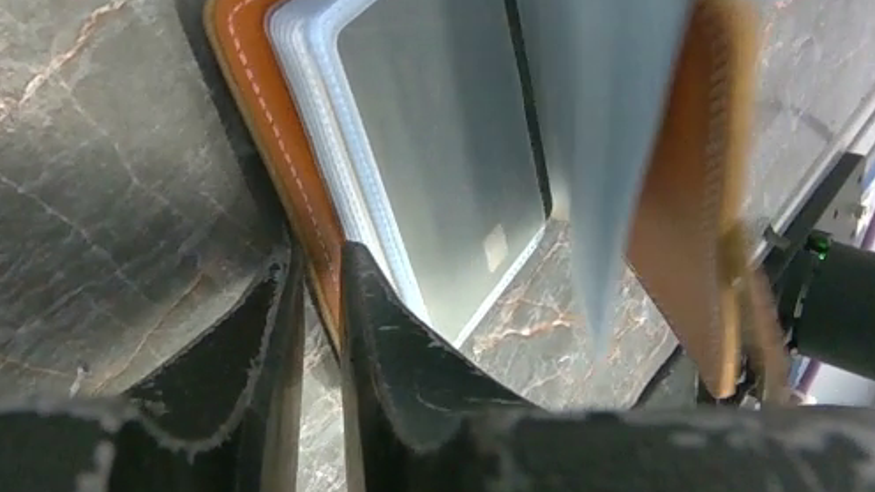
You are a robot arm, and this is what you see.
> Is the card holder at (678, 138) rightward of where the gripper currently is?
yes
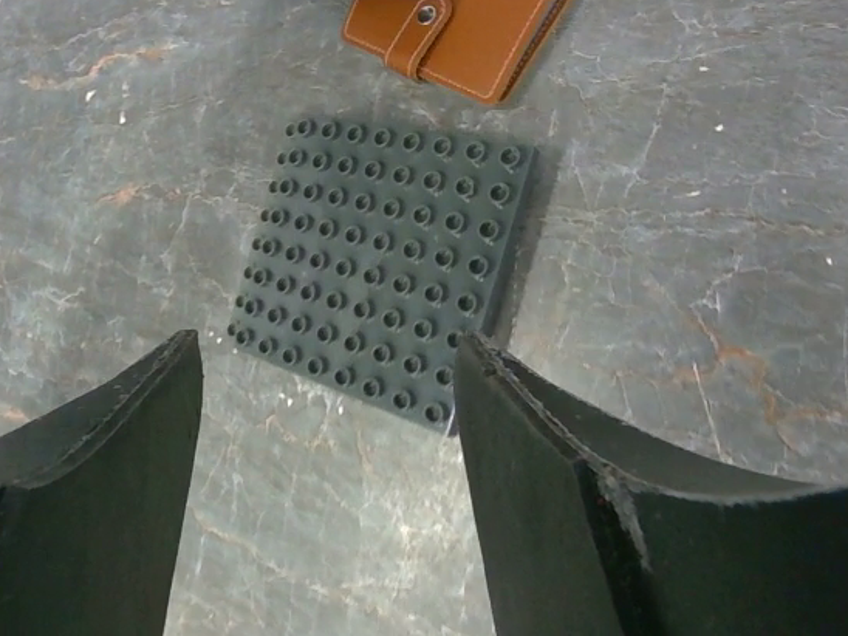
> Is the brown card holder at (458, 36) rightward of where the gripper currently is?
yes
